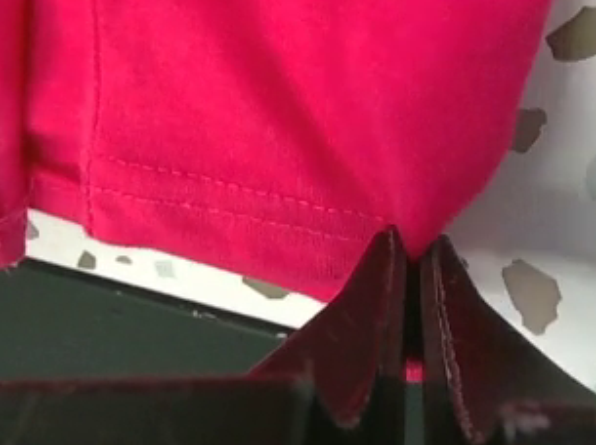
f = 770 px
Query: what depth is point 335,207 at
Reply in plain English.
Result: Point 335,207 appears at a camera distance of 15.6 centimeters.
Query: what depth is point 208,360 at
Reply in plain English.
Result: Point 208,360 appears at a camera distance of 23.0 centimeters.
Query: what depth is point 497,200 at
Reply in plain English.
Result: Point 497,200 appears at a camera distance of 14.8 centimeters.
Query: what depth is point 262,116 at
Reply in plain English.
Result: Point 262,116 appears at a camera distance of 15.0 centimeters.
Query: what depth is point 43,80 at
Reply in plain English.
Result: Point 43,80 appears at a camera distance of 17.5 centimeters.
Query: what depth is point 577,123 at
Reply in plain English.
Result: Point 577,123 appears at a camera distance of 13.0 centimeters.
